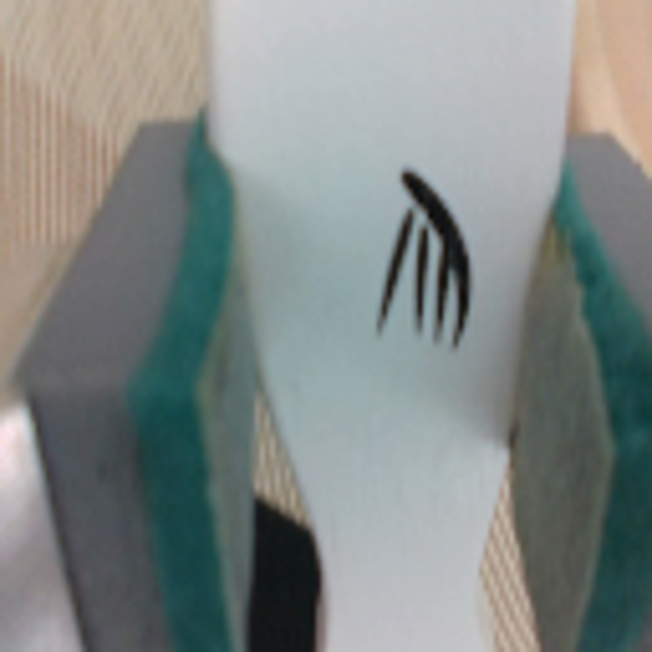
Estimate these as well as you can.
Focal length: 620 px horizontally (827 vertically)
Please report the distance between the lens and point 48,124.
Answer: 12.5 cm
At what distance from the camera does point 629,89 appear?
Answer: 12.9 cm
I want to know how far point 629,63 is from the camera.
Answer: 12.7 cm
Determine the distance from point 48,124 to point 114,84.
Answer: 1.5 cm
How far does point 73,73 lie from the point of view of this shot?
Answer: 12.3 cm
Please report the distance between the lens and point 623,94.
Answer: 12.9 cm
